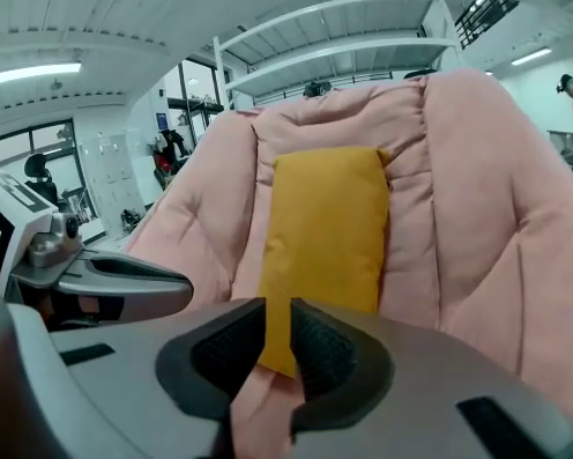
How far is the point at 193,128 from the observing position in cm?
402.4

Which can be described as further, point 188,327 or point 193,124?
point 193,124

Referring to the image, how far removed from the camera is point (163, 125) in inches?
131.54

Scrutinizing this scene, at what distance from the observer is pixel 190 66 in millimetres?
3463

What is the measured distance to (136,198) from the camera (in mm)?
2879

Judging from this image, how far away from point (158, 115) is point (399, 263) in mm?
5272

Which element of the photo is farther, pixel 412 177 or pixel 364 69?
pixel 364 69

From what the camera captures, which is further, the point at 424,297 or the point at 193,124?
the point at 193,124

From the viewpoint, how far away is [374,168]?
215mm

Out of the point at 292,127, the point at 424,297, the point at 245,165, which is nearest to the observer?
the point at 424,297

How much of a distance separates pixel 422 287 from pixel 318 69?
1776 mm

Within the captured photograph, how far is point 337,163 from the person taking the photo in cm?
20.9

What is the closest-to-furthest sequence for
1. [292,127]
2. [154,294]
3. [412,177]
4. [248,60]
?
[154,294] < [412,177] < [292,127] < [248,60]

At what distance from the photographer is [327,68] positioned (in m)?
1.166

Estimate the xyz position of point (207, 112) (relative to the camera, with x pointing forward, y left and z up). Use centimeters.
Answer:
(427.1, 235.6, 346.3)

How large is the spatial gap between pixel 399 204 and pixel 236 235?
0.984 feet

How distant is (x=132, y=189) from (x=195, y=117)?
2811 millimetres

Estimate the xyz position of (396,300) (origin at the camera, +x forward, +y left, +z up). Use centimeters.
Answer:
(22.3, -15.7, -10.3)

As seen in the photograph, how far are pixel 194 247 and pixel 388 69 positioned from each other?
2.123 m

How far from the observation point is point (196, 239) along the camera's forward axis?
1.004ft

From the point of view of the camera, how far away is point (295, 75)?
4.120 ft

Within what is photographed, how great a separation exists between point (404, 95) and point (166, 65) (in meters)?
3.760

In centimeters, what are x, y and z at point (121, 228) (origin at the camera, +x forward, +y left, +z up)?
(263.0, 319.5, -4.8)
